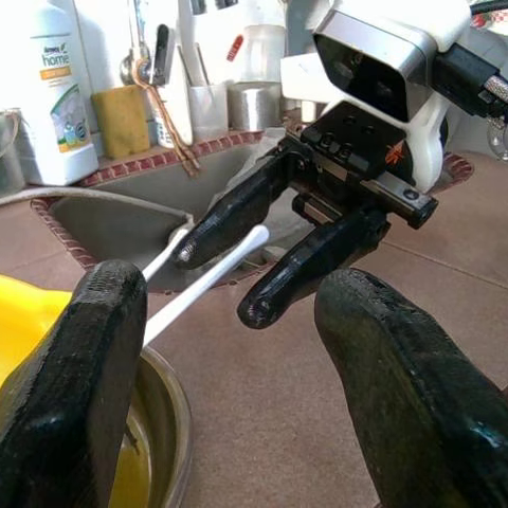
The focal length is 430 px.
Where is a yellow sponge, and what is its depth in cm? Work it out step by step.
Position in the image: (120, 110)
Opposite edges: (114, 89), (130, 154)
Span in the image = sqrt((130 - 114)**2 + (154 - 89)**2) = 67 px
True span ~ 8.8 cm
Distance = focal length * true span / span in the image = 430 * 8.8 / 67 = 56.5 cm
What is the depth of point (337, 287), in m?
0.095
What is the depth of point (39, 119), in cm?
47.5
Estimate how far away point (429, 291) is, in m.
0.249
